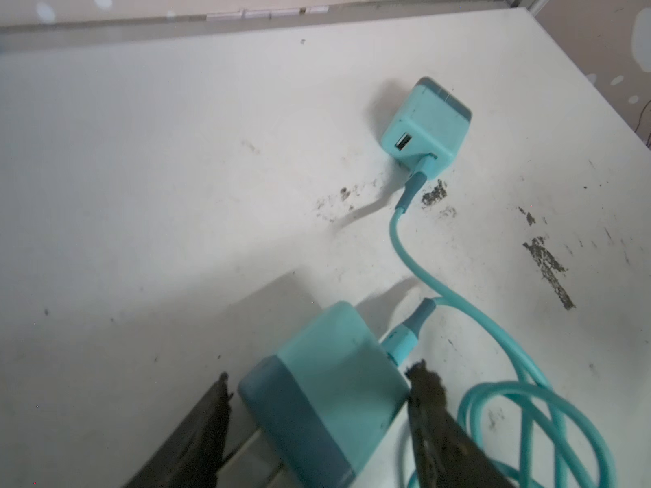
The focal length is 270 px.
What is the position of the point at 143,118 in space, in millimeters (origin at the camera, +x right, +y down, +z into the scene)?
(-85, -55, 124)

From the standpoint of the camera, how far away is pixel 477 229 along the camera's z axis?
6.94 inches

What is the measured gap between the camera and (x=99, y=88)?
12.2 centimetres

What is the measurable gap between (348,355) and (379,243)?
66mm

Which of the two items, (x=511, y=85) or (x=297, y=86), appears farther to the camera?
(x=511, y=85)

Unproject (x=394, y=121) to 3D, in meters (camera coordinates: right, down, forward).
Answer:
(0.039, -0.066, 0.158)

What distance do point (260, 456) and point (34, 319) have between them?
3.41 inches

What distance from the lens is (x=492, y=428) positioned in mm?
132

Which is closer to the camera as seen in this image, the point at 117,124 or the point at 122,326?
the point at 122,326

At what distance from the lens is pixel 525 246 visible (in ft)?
0.614

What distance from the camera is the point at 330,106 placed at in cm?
16.9

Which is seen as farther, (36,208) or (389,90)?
(389,90)

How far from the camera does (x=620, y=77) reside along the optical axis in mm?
366

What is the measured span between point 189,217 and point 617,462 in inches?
9.56

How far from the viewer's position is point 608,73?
1.222ft

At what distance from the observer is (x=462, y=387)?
0.439 feet

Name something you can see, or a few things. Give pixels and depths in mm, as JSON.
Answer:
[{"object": "teal plug", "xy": [333, 359], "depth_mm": 91}]

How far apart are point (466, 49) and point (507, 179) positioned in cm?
13.7
